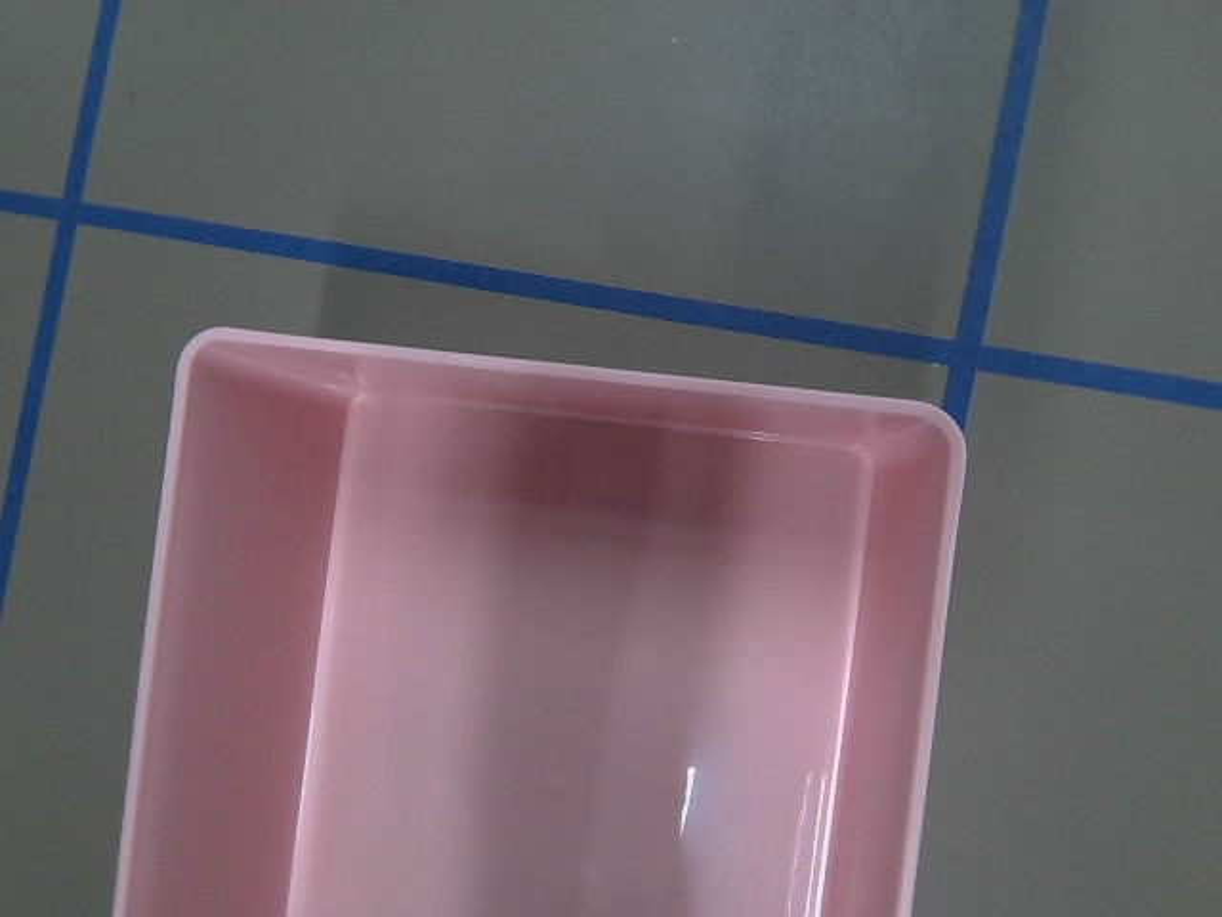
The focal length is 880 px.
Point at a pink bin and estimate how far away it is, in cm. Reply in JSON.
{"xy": [520, 639], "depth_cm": 37.2}
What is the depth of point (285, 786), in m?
0.373
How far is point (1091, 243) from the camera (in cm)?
34.2
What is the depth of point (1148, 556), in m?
0.337
